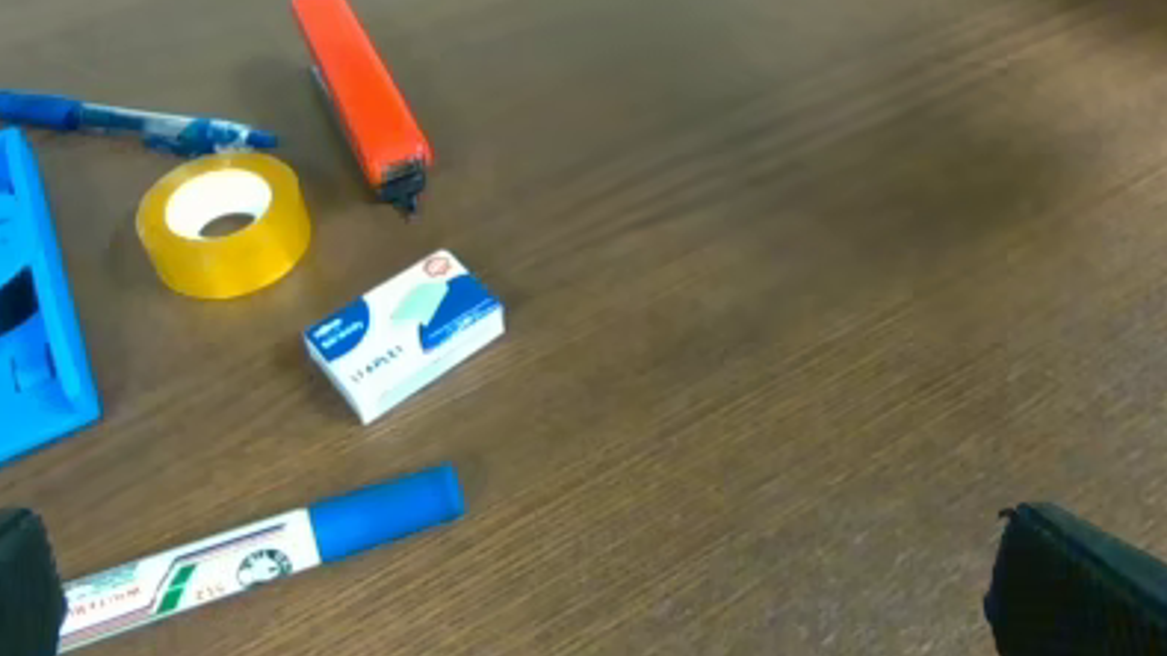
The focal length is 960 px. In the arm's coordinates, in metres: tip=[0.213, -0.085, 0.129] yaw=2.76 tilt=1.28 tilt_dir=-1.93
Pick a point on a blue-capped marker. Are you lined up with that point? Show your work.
Blue-capped marker: at (379, 512)
Spot straight below the gripper: below the image
Offset right in the image ≈ -0.048 m
Offset up in the image ≈ 0.079 m
Image right, in the arm's axes = (cos(yaw), sin(yaw)) = (cos(2.76), sin(2.76)) = (-0.928, 0.372)
Image up, in the arm's axes = (-sin(yaw), cos(yaw)) = (-0.372, -0.928)
Move = offset right · image right + offset up · image up = -0.048 · (-0.928, 0.372) + 0.079 · (-0.372, -0.928) = (0.015, -0.091) m
New position = tip + move = (0.213, -0.085) + (0.015, -0.091) = (0.228, -0.176) m
Distance to move = √(0.015² + (-0.091)²) = 0.092 m
Lined up (within 0.02 m)? 0.092 ≥ 0.02, so no
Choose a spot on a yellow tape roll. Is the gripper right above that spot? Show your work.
Yellow tape roll: at (228, 184)
Spot straight below the gripper: below the image
Offset right in the image ≈ -0.114 m
Offset up in the image ≈ 0.202 m
Image right, in the arm's axes = (cos(yaw), sin(yaw)) = (cos(2.76), sin(2.76)) = (-0.928, 0.372)
Image up, in the arm's axes = (-sin(yaw), cos(yaw)) = (-0.372, -0.928)
Move = offset right · image right + offset up · image up = -0.114 · (-0.928, 0.372) + 0.202 · (-0.372, -0.928) = (0.031, -0.230) m
New position = tip + move = (0.213, -0.085) + (0.031, -0.230) = (0.244, -0.315) m
Distance to move = √(0.031² + (-0.230)²) = 0.232 m
Lined up (within 0.02 m)? 0.232 ≥ 0.02, so no
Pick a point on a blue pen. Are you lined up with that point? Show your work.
Blue pen: at (190, 137)
Spot straight below the gripper: below the image
Offset right in the image ≈ -0.142 m
Offset up in the image ≈ 0.241 m
Image right, in the arm's axes = (cos(yaw), sin(yaw)) = (cos(2.76), sin(2.76)) = (-0.928, 0.372)
Image up, in the arm's axes = (-sin(yaw), cos(yaw)) = (-0.372, -0.928)
Move = offset right · image right + offset up · image up = -0.142 · (-0.928, 0.372) + 0.241 · (-0.372, -0.928) = (0.042, -0.276) m
New position = tip + move = (0.213, -0.085) + (0.042, -0.276) = (0.255, -0.361) m
Distance to move = √(0.042² + (-0.276)²) = 0.279 m
Lined up (within 0.02 m)? 0.279 ≥ 0.02, so no
